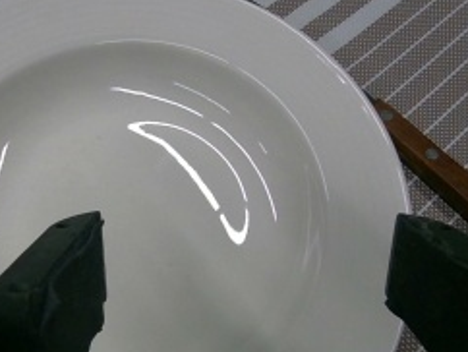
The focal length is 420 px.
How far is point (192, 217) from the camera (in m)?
0.179
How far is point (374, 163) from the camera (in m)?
0.164
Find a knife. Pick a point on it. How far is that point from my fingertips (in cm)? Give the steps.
Where the fingertips would meet: at (243, 244), depth ≈ 11.2 cm
Knife: at (459, 188), depth ≈ 18.8 cm
Forward = object depth - fingertip depth = 18.8 - 11.2 = 7.6 cm
Right of the fingertips ≈ 10.4 cm
Down from the fingertips ≈ -1.9 cm
Straight-line distance = √(forward² + right² + down²) = √(7.6² + 10.4² + (-1.9)²) = 13.0 cm
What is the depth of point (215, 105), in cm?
18.8
